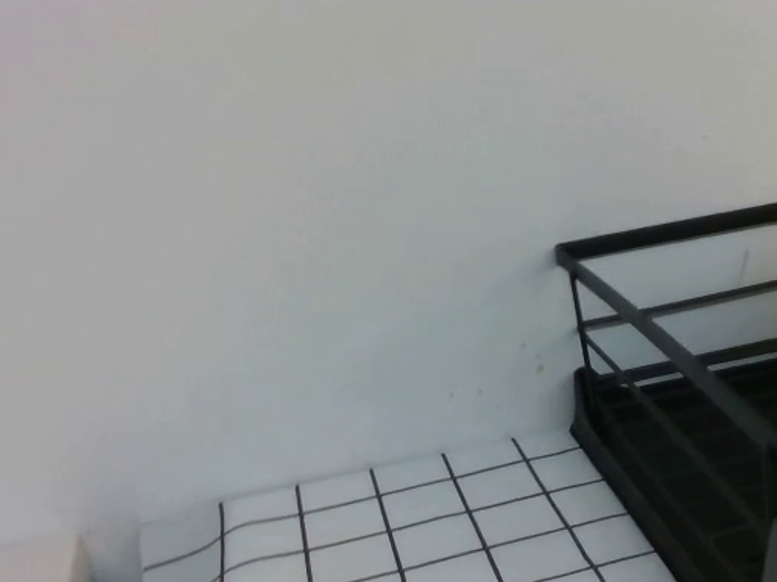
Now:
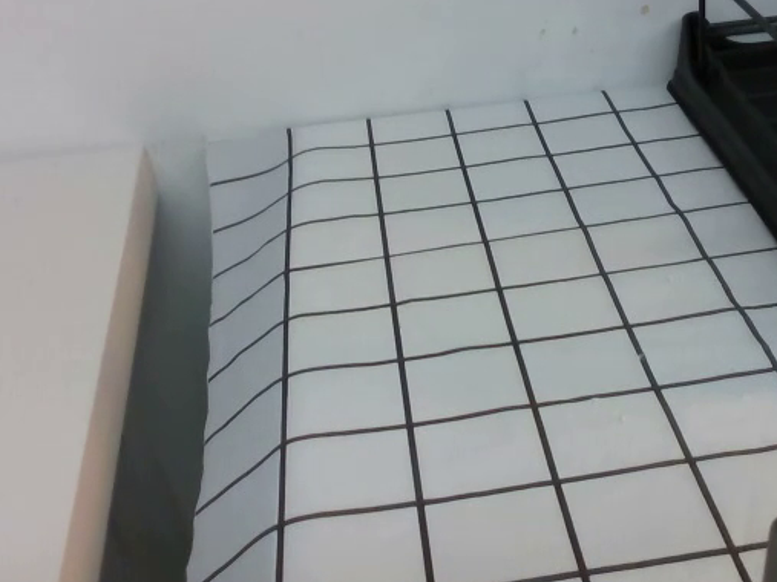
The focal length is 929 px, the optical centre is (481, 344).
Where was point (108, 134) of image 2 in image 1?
[43, 528]
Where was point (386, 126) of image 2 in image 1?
[314, 491]
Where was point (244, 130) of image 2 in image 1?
[177, 510]
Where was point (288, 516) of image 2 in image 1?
out of view
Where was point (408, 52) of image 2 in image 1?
[331, 426]
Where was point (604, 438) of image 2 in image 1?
out of view
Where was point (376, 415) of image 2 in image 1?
out of view
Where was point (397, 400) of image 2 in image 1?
out of view
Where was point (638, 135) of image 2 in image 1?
[548, 483]
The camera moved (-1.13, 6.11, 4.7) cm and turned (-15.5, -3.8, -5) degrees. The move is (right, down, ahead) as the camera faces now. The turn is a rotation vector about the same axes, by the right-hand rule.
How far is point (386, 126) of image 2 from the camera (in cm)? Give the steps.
Match in image 1: (314, 491)
Lens distortion: small
Without the rotation = (314, 491) rotated by (15.5, 3.8, 5) degrees = (377, 226)
Parallax in y = 226 - 126 = 100 px
Pixels from centre = 226 - 344 = -118 px
Depth = (focal length · move down - pixels from centre · move ahead) / parallax = (929 · 6.11 - (-118) · 4.7) / 100 = (5676.19 - (-554.6)) / 100 = 6230.79 / 100 = 62.3 cm
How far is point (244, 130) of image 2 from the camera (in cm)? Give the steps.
Match in image 1: (177, 510)
Lens distortion: small
Without the rotation = (177, 510) rotated by (15.5, 3.8, 5) degrees = (244, 232)
Parallax in y = 232 - 130 = 102 px
Pixels from centre = 232 - 344 = -112 px
Depth = (focal length · move down - pixels from centre · move ahead) / parallax = (929 · 6.11 - (-112) · 4.7) / 102 = (5676.19 - (-526.4)) / 102 = 6202.59 / 102 = 60.8 cm
